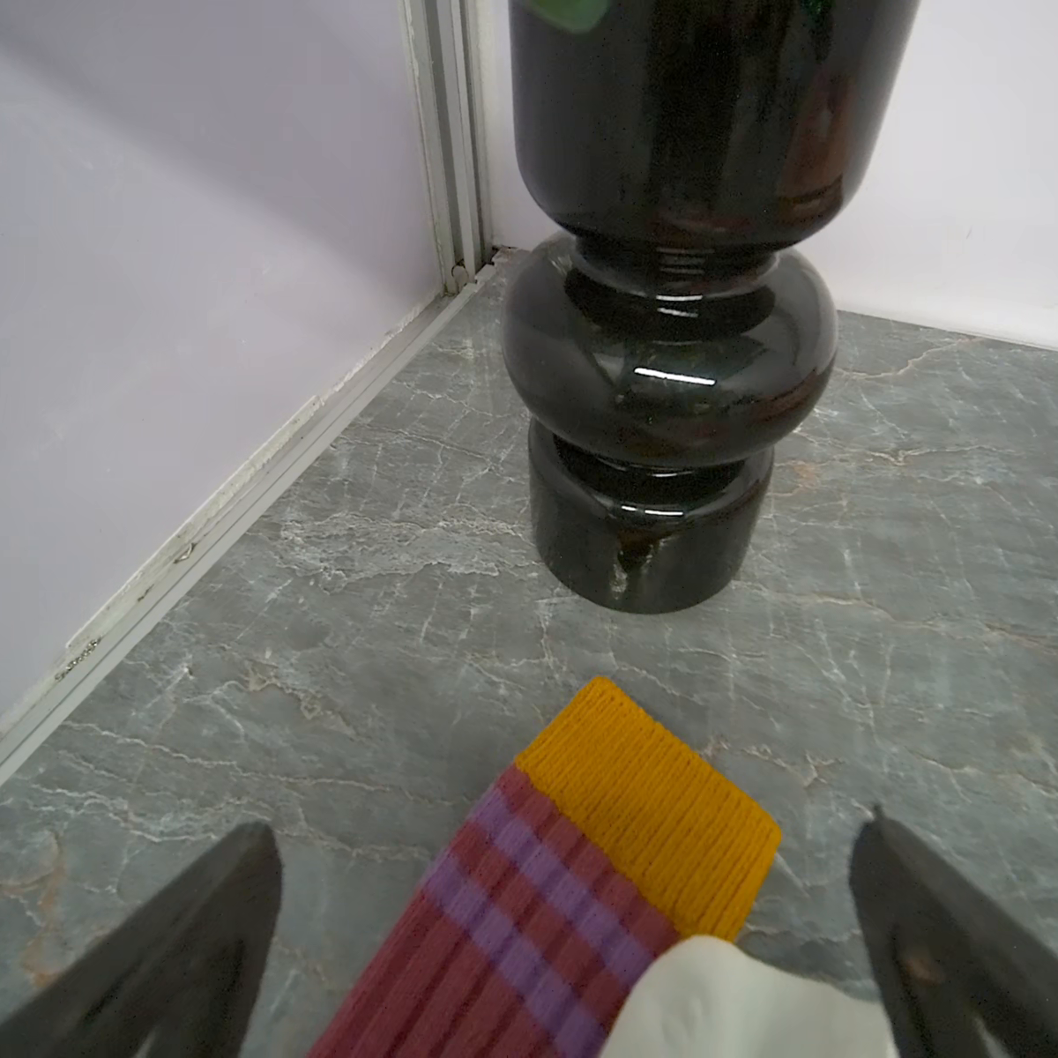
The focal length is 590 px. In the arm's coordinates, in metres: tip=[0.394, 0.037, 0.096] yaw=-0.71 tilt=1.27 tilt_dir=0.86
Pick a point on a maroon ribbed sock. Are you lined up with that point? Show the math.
Maroon ribbed sock: at (525, 924)
Spot straight below the gripper: (550, 971)
Offset right in the picture ~ -0.006 m
Offset up in the picture ~ 0.010 m
Picture right, in the arm's axes = (cos(yaw), sin(yaw)) = (cos(-0.71), sin(-0.71)) = (0.758, -0.652)
Picture up, in the arm's axes = (-sin(yaw), cos(yaw)) = (0.652, 0.758)
Move = offset right * picture right + offset up * picture up = -0.006 * (0.758, -0.652) + 0.010 * (0.652, 0.758) = (0.002, 0.011) m
New position = tip + move = (0.394, 0.037) + (0.002, 0.011) = (0.396, 0.048) m
Distance to move = sqrt(0.002**2 + 0.011**2) = 0.011 m
Lined up (within 0.02 m)? 0.011 < 0.02, so yes
